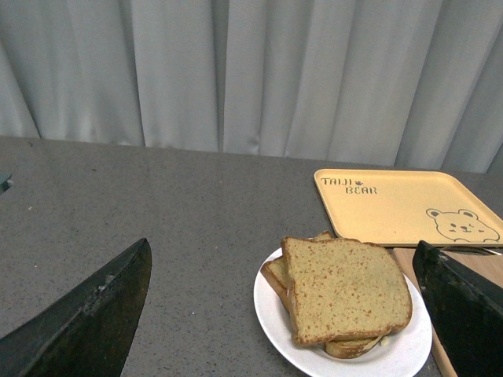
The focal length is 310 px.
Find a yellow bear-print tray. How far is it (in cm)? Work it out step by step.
Position in the image: (383, 207)
Edges: (325, 206), (490, 210)
Span in pixels = sqrt((490 - 325)^2 + (210 - 206)^2) = 165 px
Actual span: about 31.9 cm
Depth = focal length * actual span / span in pixels = 310 * 31.9 / 165 = 59.9 cm
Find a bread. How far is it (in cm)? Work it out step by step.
Position in the image: (348, 294)
Edges: (342, 239), (353, 340)
Span in pixels = sqrt((353 - 342)^2 + (340 - 239)^2) = 102 px
Actual span: about 11.1 cm
Depth = focal length * actual span / span in pixels = 310 * 11.1 / 102 = 33.7 cm
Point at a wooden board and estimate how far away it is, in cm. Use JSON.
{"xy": [488, 266], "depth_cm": 45.9}
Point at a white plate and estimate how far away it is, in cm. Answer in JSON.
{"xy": [401, 357], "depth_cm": 31.7}
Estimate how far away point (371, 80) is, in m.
0.630
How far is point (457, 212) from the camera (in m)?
0.594
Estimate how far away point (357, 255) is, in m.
0.368
